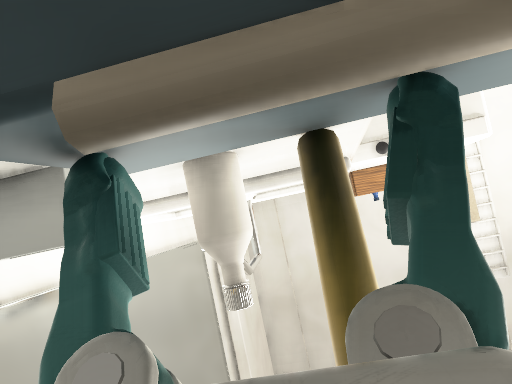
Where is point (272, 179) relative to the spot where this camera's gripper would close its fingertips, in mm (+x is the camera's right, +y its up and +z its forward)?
(36, 13, 805)

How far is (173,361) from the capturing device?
190.4 centimetres

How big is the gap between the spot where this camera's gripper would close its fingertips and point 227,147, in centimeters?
3.5

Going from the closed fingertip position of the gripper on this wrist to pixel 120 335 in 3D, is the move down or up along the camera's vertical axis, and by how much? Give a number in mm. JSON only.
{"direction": "down", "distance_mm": 39}

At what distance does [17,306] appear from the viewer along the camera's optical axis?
43.41 inches

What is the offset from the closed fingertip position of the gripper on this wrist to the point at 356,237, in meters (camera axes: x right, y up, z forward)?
(0.031, -0.027, 0.007)

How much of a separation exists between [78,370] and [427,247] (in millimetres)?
63

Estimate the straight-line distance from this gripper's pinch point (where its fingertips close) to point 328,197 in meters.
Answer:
0.03

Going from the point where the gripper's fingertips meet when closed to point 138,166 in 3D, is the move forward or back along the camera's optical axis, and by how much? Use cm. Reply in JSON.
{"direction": "forward", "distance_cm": 3.5}

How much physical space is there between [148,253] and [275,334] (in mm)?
1959

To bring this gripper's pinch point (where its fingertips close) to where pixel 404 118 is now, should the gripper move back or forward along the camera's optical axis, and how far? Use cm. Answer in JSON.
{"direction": "back", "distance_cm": 2.4}

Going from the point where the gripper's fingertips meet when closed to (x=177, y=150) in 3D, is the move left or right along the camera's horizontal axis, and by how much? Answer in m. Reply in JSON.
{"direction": "left", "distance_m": 0.025}

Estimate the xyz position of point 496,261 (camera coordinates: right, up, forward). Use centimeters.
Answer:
(173.8, -50.2, 312.4)

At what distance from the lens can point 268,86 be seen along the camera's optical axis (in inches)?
2.23

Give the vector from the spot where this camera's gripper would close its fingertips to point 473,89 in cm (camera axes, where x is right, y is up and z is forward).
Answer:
(7.3, 2.1, 2.1)

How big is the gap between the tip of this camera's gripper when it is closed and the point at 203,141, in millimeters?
20

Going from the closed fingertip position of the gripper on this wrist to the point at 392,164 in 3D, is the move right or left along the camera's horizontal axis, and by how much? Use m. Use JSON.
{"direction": "right", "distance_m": 0.029}

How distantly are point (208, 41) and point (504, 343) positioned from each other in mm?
59

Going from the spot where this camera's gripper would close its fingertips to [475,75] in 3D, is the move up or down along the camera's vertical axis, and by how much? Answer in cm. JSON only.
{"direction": "up", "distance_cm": 2.0}

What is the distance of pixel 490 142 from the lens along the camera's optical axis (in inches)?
129.14
